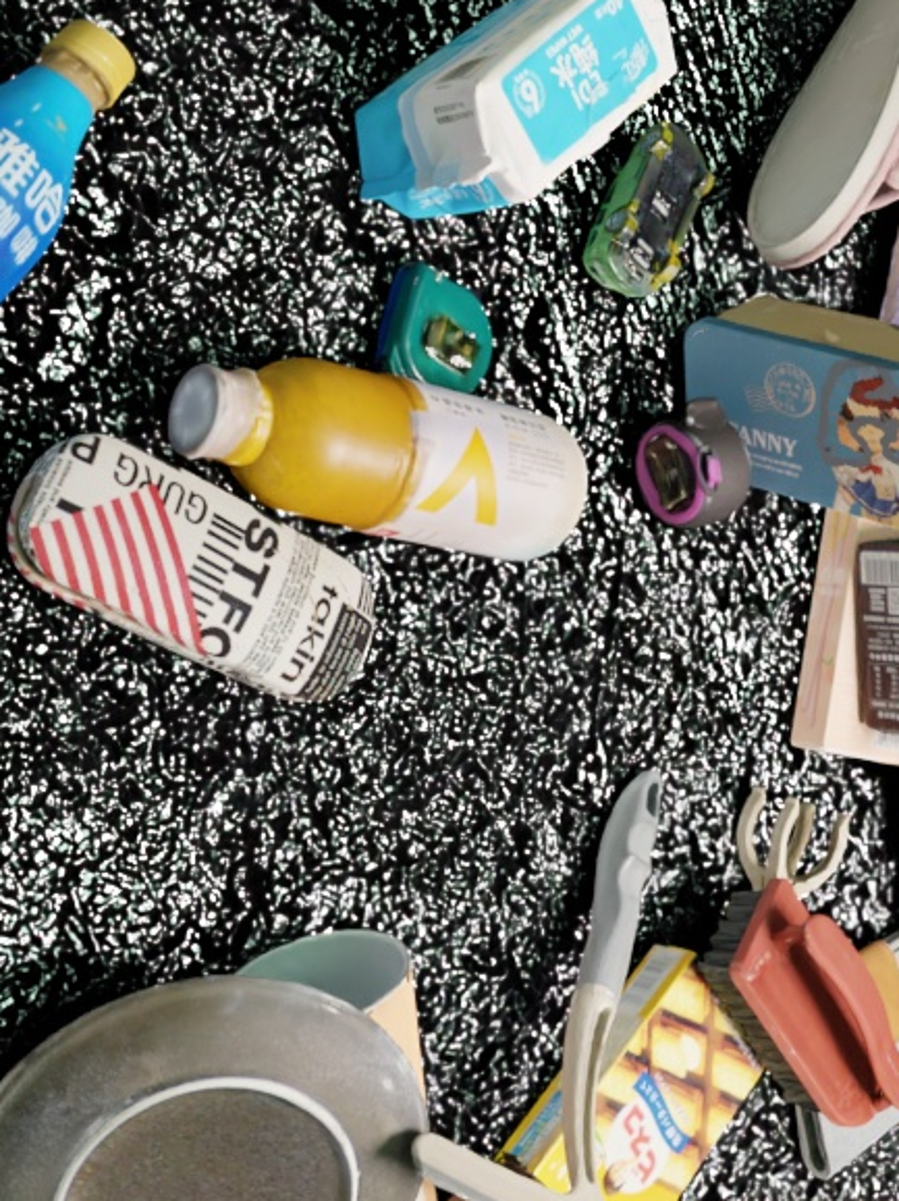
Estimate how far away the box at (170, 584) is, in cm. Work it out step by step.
Edge pixels: (19, 485), (366, 654)
Real span ≈ 15.2 cm
Span in pixels = √((366 - 19)² + (654 - 485)²) = 386 px
Focal length ≈ 1910 px
Distance = focal length × real span / span in pixels = 1910 × 15.2 / 386 = 75.2 cm
